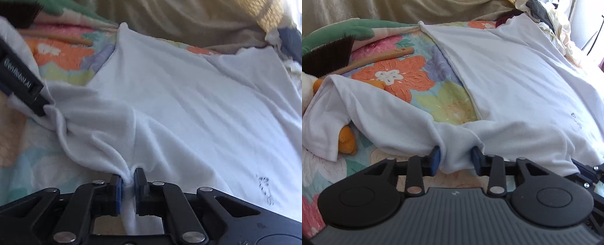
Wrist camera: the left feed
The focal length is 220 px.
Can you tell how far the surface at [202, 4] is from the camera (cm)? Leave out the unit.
74.7
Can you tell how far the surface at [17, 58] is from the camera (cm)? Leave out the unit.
14.3
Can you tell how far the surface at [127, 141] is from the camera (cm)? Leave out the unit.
15.8
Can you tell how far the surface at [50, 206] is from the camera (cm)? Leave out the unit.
7.4
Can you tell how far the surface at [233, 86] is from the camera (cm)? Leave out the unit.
46.9
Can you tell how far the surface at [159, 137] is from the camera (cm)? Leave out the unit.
17.0
